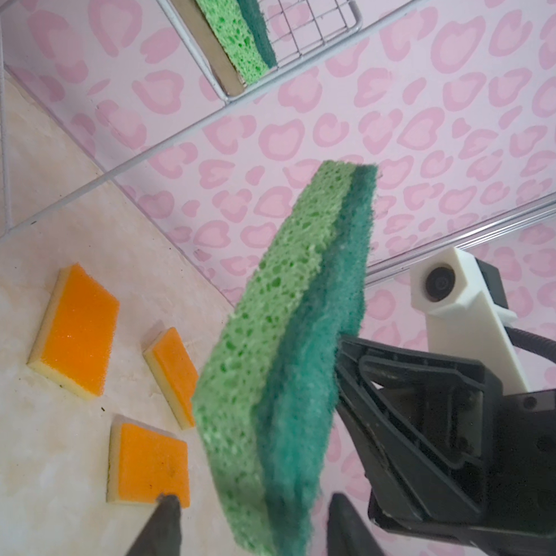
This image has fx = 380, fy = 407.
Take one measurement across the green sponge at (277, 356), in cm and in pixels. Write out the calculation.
True size ≈ 12.0 cm
Opposite edges: (234, 537), (324, 162)
Size in pixels = √((324 - 234)² + (537 - 162)²) = 386 px
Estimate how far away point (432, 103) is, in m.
0.586
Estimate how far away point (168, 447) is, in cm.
43.3
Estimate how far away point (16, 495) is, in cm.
28.0
